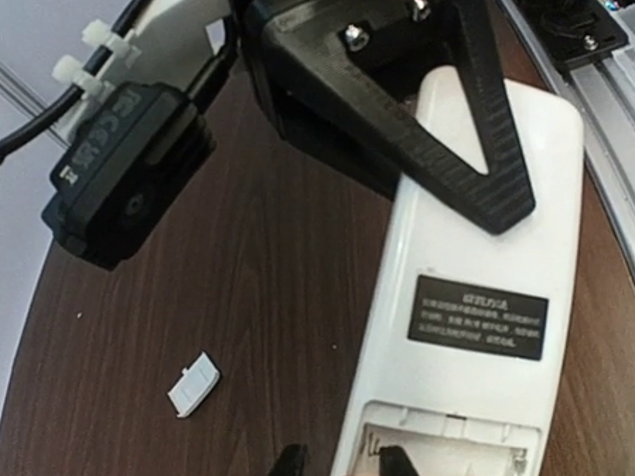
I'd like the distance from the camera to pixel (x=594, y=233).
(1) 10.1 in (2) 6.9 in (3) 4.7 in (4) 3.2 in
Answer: 1
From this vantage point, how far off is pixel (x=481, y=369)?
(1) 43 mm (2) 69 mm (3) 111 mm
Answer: 3
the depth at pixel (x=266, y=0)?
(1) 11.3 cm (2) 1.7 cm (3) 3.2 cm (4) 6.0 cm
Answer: 1
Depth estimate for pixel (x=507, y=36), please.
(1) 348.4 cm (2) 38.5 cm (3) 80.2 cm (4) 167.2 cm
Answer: 2
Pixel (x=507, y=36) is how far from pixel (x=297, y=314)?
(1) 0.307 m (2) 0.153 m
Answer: 1
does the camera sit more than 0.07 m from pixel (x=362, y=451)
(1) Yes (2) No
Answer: 1
